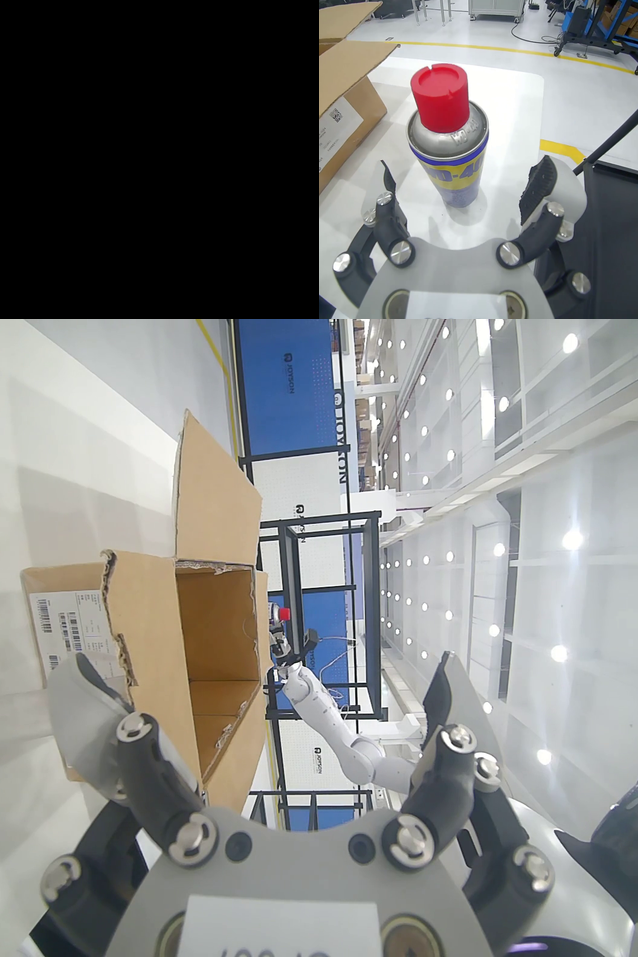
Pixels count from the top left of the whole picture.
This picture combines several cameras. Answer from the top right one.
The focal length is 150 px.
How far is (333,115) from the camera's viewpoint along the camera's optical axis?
211 mm

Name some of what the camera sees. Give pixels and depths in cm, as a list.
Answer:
- spray can [448, 157]: 9.7 cm

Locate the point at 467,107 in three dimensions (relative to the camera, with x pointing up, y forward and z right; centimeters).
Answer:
(3.2, 8.9, -0.7)

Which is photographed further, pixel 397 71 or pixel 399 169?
pixel 397 71

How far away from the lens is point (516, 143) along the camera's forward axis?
0.958 feet

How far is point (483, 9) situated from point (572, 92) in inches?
92.93

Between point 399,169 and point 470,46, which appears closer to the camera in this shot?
point 399,169

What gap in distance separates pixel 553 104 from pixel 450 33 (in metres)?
2.140

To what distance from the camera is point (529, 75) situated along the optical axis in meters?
0.410

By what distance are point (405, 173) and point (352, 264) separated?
214mm

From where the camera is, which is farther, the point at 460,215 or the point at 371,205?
the point at 460,215

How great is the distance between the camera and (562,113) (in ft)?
4.123

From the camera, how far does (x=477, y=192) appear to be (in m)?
0.219

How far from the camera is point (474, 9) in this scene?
2.358 meters

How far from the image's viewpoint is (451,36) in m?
2.129

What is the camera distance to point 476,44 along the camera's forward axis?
1953 mm

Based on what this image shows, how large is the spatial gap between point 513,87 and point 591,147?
1.020 m

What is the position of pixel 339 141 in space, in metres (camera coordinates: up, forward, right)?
(0.032, 0.234, -0.260)
